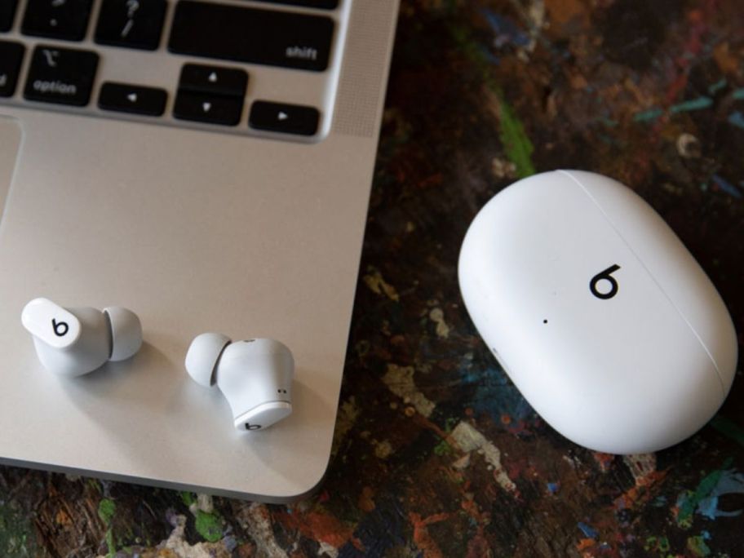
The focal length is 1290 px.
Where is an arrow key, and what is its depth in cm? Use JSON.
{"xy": [132, 99], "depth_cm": 30.7}
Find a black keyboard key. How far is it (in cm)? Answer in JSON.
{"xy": [60, 76], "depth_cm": 30.6}
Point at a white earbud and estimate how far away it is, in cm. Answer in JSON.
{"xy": [81, 336], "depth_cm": 26.9}
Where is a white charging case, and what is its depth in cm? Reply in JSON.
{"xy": [598, 312], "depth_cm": 27.8}
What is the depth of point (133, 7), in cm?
31.2
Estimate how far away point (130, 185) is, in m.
0.302
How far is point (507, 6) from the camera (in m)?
0.340
